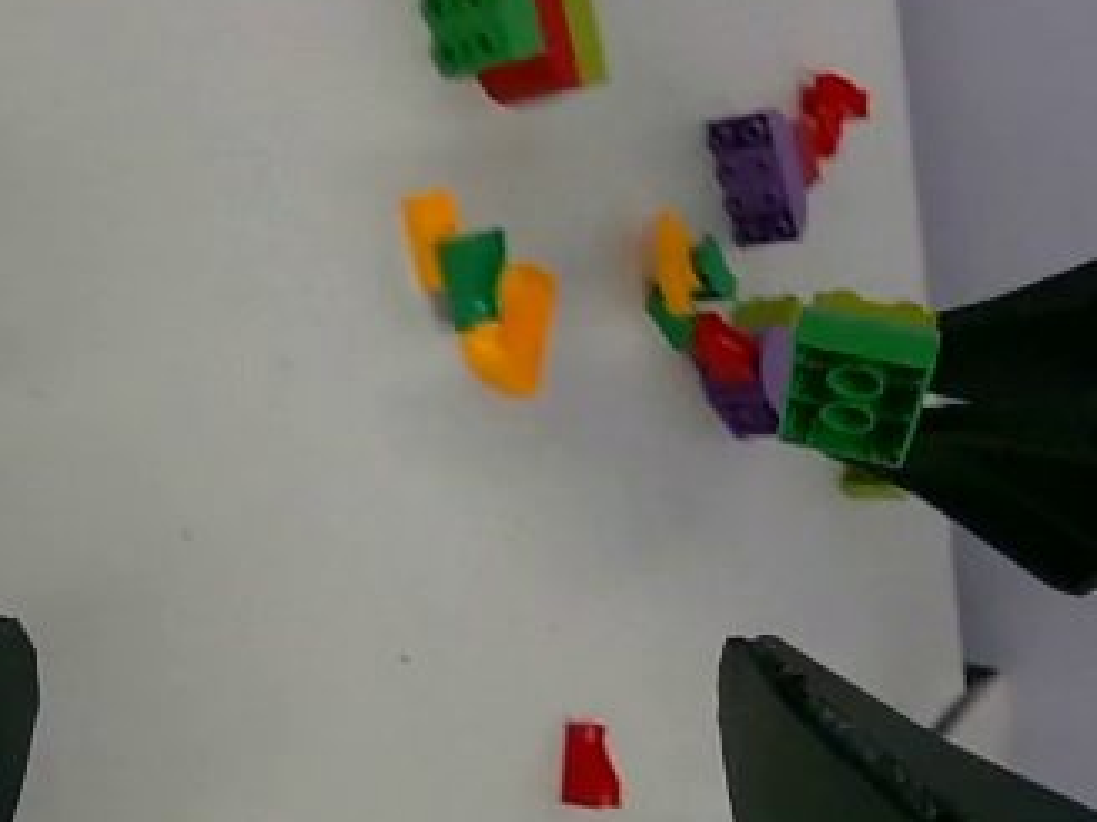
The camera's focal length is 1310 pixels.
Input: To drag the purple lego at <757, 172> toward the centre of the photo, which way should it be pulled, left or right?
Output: left
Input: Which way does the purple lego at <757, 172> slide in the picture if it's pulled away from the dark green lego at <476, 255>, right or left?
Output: right
